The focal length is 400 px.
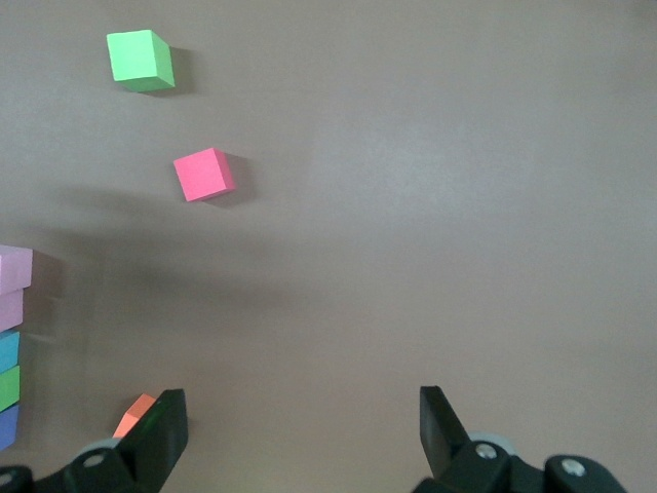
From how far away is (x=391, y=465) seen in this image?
2.212 feet

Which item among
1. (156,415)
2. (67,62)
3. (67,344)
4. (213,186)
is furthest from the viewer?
(67,344)

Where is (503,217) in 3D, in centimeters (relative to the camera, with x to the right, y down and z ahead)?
(26.9, -4.8, 61.8)

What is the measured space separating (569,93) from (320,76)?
376 mm

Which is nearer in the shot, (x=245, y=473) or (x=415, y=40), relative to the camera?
(x=415, y=40)

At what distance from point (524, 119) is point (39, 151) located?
2.456ft

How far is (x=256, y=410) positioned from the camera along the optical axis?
0.663 meters

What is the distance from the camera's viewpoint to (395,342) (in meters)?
0.646

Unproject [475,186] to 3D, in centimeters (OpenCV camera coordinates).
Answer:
(22.4, -9.6, 61.3)

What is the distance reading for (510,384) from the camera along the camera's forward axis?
65.3cm

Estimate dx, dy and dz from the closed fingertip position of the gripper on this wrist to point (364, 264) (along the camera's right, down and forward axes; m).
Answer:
(0.064, -0.034, 0.466)

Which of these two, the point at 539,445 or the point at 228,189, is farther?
the point at 539,445

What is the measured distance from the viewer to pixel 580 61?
0.588 m

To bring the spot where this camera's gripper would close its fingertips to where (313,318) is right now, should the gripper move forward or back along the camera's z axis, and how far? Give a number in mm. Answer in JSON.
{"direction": "forward", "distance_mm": 478}

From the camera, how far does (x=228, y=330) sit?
0.645 m

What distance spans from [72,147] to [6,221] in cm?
16.2

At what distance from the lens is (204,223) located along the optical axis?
62.3 centimetres

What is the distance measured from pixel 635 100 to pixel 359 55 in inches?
16.60

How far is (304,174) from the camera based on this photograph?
2.012 feet

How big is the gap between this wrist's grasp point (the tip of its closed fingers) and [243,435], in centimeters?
58.5

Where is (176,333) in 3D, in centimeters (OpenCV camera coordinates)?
(-25.3, 13.9, 64.7)

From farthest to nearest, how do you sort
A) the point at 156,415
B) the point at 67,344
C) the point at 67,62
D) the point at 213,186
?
the point at 67,344 > the point at 67,62 > the point at 213,186 > the point at 156,415

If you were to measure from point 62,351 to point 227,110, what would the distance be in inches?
18.95

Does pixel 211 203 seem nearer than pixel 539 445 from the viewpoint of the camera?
Yes

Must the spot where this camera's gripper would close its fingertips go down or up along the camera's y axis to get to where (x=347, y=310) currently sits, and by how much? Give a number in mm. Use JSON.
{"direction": "down", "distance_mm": 41}

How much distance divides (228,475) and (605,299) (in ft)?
2.272

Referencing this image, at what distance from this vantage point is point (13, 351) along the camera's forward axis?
0.638 metres
